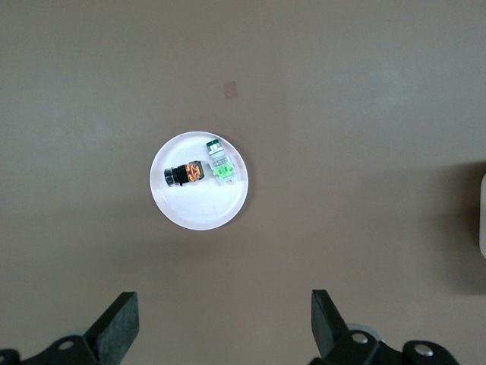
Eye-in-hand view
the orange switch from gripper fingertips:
39.1 cm
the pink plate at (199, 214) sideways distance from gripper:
8.0 cm left
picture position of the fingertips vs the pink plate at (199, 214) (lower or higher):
lower
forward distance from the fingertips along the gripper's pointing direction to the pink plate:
40.6 cm
